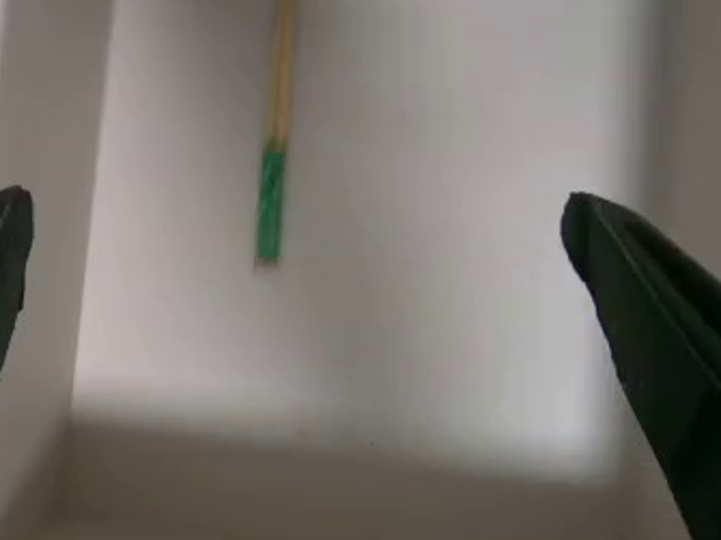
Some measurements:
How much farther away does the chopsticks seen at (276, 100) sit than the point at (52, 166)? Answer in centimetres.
The extra depth of the chopsticks seen at (276, 100) over the point at (52, 166) is 7 cm.

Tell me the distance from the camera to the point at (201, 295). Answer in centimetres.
In this image, the depth of the point at (201, 295) is roughly 40 cm.

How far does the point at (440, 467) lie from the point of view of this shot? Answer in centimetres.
From the lens, the point at (440, 467) is about 41 cm away.

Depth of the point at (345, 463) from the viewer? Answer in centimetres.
The point at (345, 463) is at a depth of 41 cm.

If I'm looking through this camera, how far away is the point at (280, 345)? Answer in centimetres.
The camera is separated from the point at (280, 345) by 40 cm.

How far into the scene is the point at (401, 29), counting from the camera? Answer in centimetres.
Measured from the camera, the point at (401, 29) is 40 cm away.

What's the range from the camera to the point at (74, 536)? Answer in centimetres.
From the lens, the point at (74, 536) is about 38 cm away.

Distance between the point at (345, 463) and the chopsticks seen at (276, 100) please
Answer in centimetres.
The actual distance between the point at (345, 463) and the chopsticks seen at (276, 100) is close to 21 cm.

